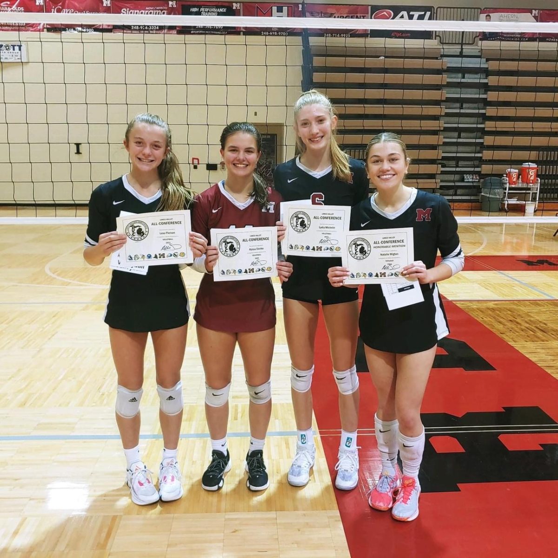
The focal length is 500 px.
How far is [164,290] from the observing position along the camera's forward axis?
6.64 feet

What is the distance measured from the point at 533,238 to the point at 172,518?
336 inches

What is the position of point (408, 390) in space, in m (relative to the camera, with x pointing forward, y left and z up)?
(1.92, -0.49, -0.43)

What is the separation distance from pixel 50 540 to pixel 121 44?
11902mm

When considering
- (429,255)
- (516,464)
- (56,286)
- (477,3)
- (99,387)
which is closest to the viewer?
(429,255)

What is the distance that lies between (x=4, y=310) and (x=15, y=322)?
0.42 metres

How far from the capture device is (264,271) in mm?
2051

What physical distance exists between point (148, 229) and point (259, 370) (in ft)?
2.47

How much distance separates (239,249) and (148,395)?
1.57 m

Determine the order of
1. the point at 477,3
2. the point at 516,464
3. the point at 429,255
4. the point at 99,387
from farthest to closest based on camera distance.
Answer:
the point at 477,3
the point at 99,387
the point at 516,464
the point at 429,255

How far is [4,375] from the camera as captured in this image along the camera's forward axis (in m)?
3.37

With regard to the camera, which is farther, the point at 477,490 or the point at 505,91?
the point at 505,91

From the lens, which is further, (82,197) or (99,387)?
(82,197)

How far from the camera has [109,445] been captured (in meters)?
2.59

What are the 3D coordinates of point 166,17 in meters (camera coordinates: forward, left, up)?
(3.76, 0.84, 1.95)

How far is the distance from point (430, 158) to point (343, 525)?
10.7 meters

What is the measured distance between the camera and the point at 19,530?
198 cm

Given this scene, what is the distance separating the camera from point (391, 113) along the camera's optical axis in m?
11.2

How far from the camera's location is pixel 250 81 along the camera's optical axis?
11.8 meters

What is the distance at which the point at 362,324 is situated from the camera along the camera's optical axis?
202 cm

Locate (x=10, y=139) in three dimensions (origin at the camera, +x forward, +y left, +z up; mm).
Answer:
(12031, 6399, 3325)

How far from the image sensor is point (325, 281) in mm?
2139

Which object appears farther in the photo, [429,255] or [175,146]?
[175,146]
